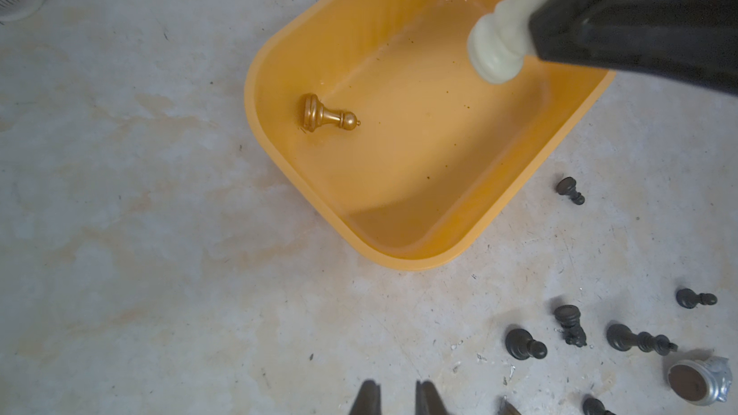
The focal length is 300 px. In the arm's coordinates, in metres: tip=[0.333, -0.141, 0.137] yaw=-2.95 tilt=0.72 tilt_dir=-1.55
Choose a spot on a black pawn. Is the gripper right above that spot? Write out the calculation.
Black pawn: pixel (521, 344)
Going straight down, the gripper lands at: (360, 334)
Offset right in the image ≈ 0.115 m
Offset up in the image ≈ -0.007 m
Image right, in the arm's axes = (cos(yaw), sin(yaw)) = (cos(-2.95), sin(-2.95)) = (-0.982, -0.190)
Image up, in the arm's axes = (-sin(yaw), cos(yaw)) = (0.190, -0.982)
Move = offset right * image right + offset up * image up = 0.115 * (-0.982, -0.190) + (-0.007) * (0.190, -0.982) = (-0.114, -0.015) m
Goal = tip + move = (0.333, -0.141) + (-0.114, -0.015) = (0.219, -0.156) m
Distance to move = sqrt((-0.114)^2 + (-0.015)^2) = 0.115 m
Lined up (within 0.02 m)? 0.115 >= 0.02, so no
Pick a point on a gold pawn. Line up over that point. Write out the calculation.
Gold pawn: pixel (320, 116)
Going straight down, the gripper lands at: (360, 334)
Offset right in the image ≈ -0.033 m
Offset up in the image ≈ 0.147 m
Image right, in the arm's axes = (cos(yaw), sin(yaw)) = (cos(-2.95), sin(-2.95)) = (-0.982, -0.190)
Image up, in the arm's axes = (-sin(yaw), cos(yaw)) = (0.190, -0.982)
Move = offset right * image right + offset up * image up = -0.033 * (-0.982, -0.190) + 0.147 * (0.190, -0.982) = (0.060, -0.138) m
Goal = tip + move = (0.333, -0.141) + (0.060, -0.138) = (0.393, -0.279) m
Distance to move = sqrt(0.060^2 + (-0.138)^2) = 0.150 m
Already lined up (within 0.02 m)? 0.150 >= 0.02, so no
